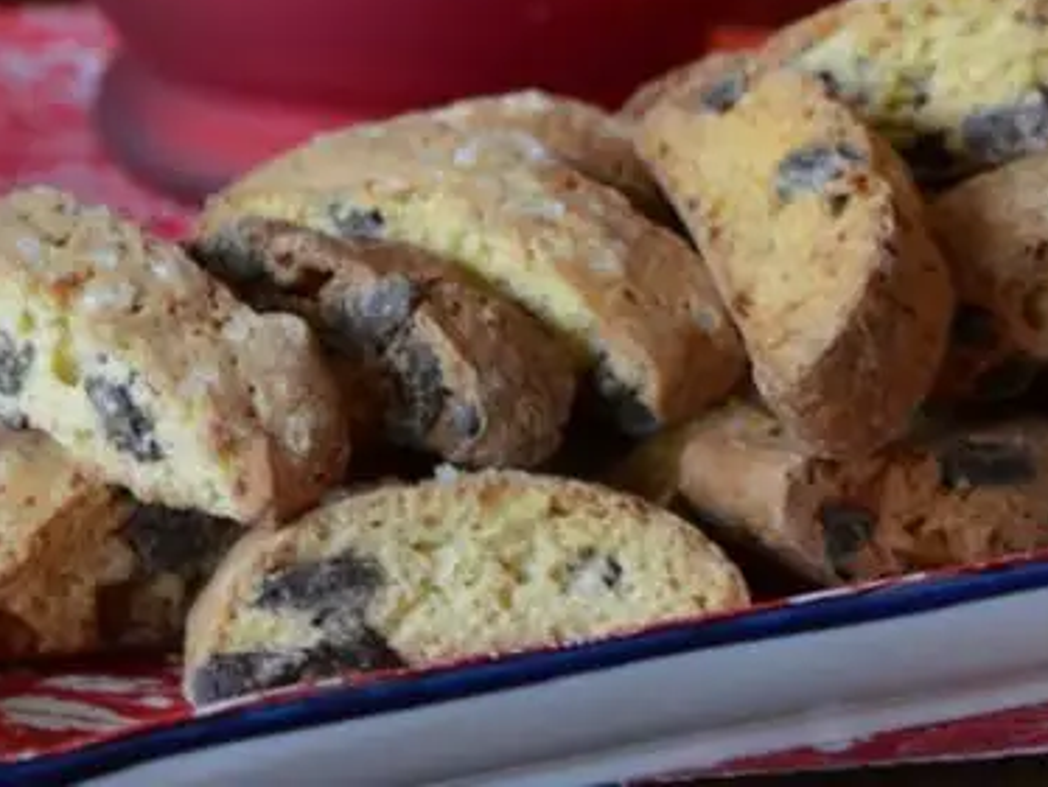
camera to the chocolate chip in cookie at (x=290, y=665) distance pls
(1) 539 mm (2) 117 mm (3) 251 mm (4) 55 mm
1
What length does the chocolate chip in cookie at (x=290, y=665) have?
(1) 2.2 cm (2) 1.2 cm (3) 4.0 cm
1
